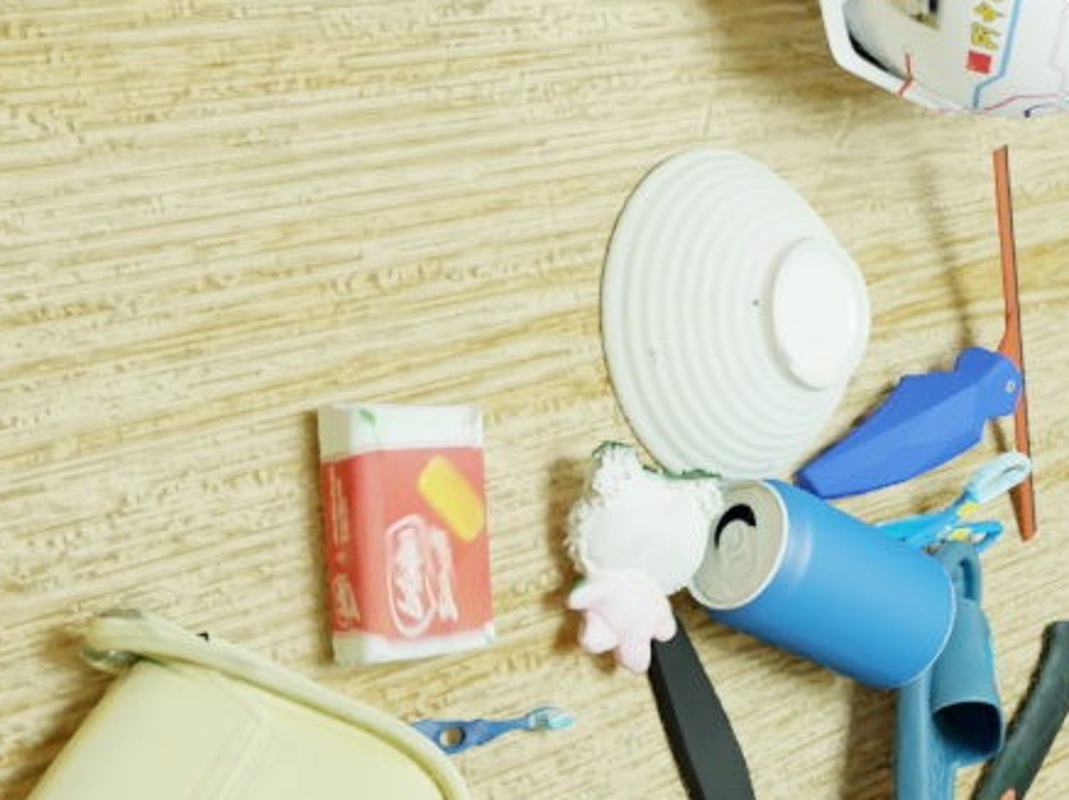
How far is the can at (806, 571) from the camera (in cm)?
117.5
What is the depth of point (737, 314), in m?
1.106
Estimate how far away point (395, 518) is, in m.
0.984
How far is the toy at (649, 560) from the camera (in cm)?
110.1
